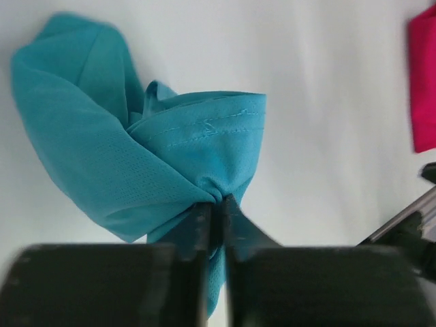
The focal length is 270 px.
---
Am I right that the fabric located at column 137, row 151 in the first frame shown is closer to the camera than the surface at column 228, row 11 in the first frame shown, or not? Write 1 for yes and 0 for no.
1

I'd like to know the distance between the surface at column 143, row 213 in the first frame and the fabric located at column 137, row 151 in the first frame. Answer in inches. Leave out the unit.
1.3

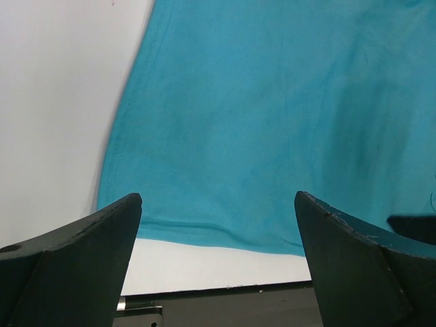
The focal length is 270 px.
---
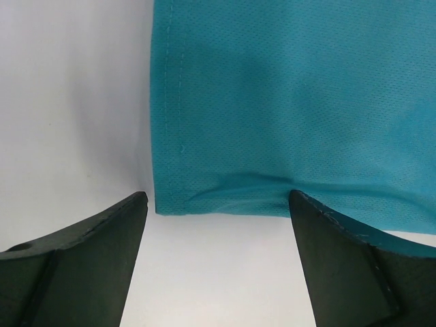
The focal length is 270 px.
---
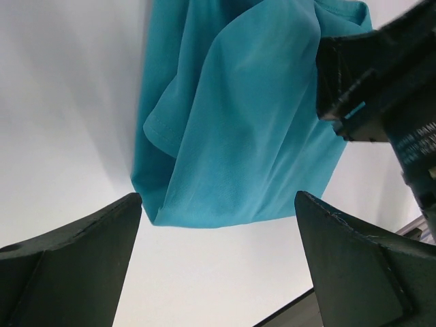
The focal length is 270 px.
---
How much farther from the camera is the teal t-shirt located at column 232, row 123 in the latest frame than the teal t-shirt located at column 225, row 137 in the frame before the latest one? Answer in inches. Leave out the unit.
1.3

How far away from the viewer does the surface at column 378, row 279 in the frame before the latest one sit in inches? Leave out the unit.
2.7

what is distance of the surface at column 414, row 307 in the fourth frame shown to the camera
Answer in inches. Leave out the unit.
2.4

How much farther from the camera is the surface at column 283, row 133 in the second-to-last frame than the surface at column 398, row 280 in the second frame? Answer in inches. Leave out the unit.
3.0

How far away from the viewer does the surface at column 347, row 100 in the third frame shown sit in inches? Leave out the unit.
5.4

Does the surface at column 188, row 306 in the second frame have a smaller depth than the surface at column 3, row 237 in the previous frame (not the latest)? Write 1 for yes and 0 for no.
0

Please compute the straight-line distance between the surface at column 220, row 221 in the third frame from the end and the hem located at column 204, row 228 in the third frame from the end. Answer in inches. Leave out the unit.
0.8

